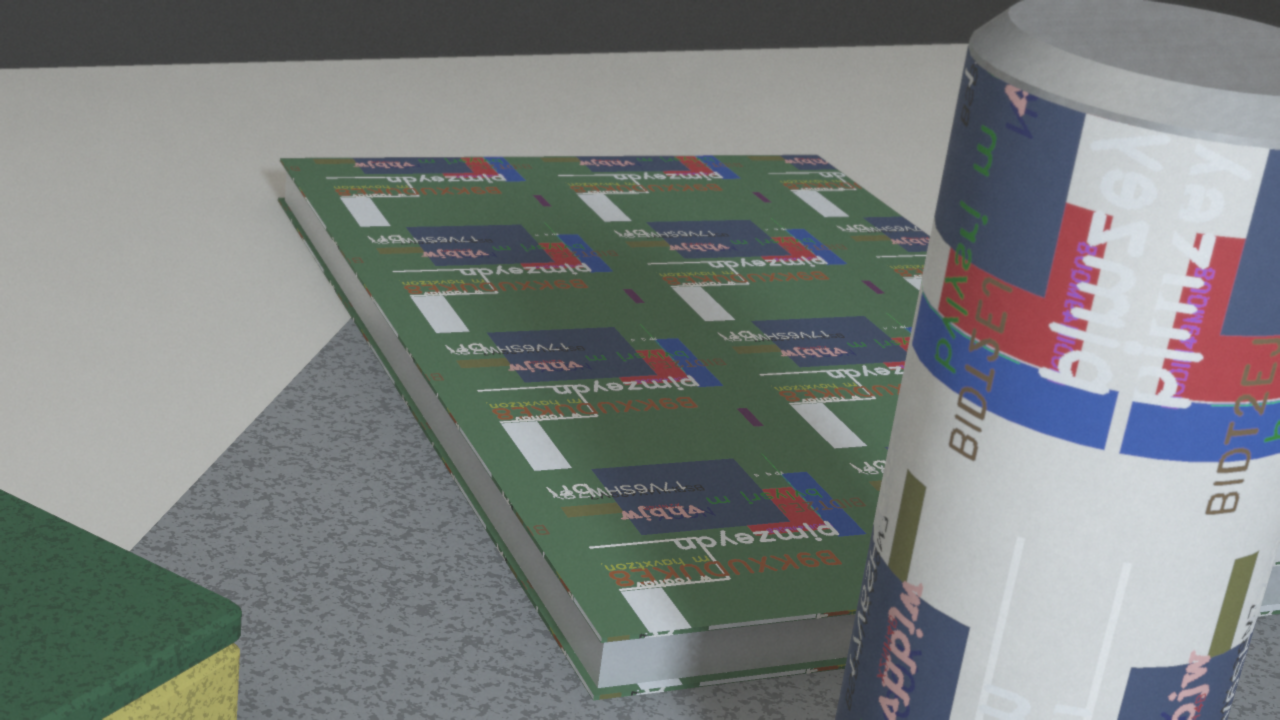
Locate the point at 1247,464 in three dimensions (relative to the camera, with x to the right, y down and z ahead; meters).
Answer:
(0.074, 0.013, 0.234)

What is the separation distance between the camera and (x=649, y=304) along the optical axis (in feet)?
1.514

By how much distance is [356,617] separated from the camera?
1.122 ft

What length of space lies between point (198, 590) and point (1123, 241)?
0.150m

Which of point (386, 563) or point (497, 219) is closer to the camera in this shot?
point (386, 563)

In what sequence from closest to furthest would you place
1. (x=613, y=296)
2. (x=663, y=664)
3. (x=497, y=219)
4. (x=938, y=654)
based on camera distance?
1. (x=938, y=654)
2. (x=663, y=664)
3. (x=613, y=296)
4. (x=497, y=219)

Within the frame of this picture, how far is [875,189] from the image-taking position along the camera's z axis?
0.609m

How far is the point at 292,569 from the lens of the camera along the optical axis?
354 mm

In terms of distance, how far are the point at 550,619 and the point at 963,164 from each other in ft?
0.469

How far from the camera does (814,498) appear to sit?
0.379m

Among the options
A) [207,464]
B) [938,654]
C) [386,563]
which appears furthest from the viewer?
[207,464]

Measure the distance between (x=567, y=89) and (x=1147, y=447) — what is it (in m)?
0.460

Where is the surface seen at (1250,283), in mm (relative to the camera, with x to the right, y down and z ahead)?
(71, -9, 222)

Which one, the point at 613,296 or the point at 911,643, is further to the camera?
the point at 613,296

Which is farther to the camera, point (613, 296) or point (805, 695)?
point (613, 296)

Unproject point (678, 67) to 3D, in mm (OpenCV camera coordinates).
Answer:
(14, -109, 715)

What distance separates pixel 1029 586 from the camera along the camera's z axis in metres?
0.240

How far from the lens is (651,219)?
1.698 feet

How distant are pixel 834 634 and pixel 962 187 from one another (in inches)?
5.07

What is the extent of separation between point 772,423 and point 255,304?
136 mm

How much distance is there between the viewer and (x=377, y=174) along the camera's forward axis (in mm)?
523

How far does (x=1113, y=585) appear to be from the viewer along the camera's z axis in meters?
0.237

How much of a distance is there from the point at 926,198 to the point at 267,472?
0.285m
